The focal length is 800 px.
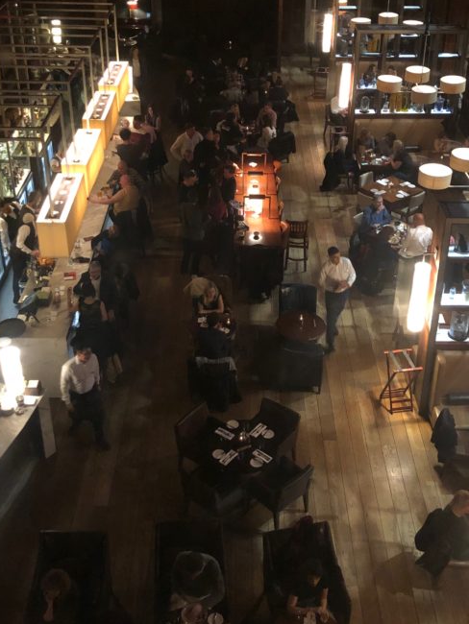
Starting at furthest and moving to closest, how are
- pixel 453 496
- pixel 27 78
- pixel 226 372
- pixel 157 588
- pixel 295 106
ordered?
pixel 295 106 → pixel 27 78 → pixel 226 372 → pixel 453 496 → pixel 157 588

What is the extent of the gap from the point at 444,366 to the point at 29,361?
404 centimetres

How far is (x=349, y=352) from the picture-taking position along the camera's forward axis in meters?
9.12

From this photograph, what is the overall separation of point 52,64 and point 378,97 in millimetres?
5576

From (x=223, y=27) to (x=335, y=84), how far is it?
14.2 ft

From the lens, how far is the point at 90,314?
26.2 feet

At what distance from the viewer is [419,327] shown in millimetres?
7705

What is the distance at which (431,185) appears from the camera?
8.31 meters

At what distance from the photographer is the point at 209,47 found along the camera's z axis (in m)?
18.6

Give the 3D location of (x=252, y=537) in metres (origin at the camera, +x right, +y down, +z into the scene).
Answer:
(0.15, 1.90, 7.00)

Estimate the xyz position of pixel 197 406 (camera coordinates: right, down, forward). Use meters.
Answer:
(-0.32, 0.83, 7.18)

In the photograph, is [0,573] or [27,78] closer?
[0,573]

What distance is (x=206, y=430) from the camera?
7.21 m

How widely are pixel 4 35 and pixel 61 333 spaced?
4710 mm

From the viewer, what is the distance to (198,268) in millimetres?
10489

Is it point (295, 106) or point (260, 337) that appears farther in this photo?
point (295, 106)

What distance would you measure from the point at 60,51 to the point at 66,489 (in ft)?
20.0

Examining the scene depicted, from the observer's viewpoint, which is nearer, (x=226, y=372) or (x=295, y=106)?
(x=226, y=372)

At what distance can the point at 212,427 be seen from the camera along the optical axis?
23.6ft

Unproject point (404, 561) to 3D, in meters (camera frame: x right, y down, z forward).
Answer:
(1.40, 2.04, 6.76)

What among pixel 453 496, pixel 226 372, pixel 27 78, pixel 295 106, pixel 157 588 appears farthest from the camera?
pixel 295 106

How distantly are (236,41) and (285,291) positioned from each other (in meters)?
11.5

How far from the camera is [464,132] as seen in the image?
14190 mm
